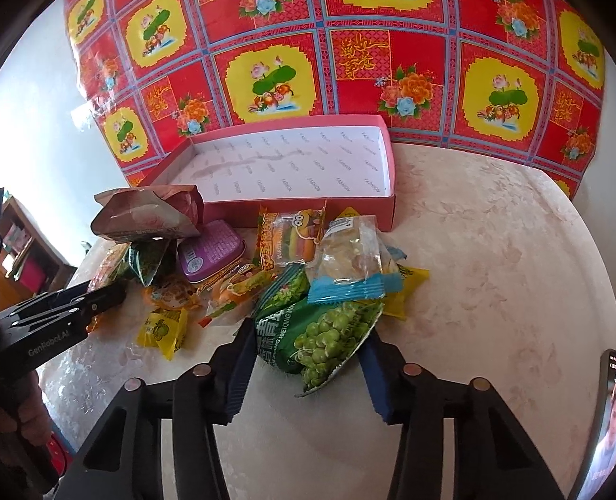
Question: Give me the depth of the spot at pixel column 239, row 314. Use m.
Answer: 0.121 m.

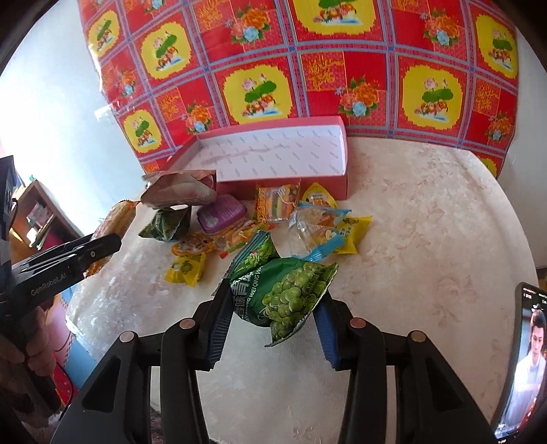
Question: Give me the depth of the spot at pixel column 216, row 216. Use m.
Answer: 0.205 m.

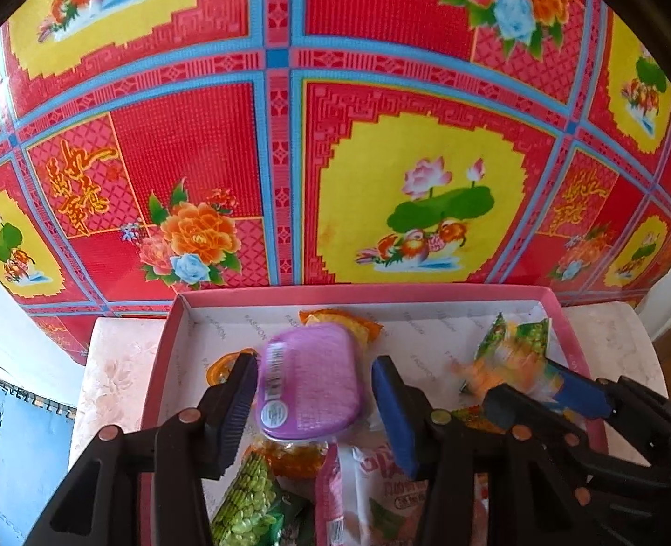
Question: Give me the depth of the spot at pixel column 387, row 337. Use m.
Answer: 0.183 m.

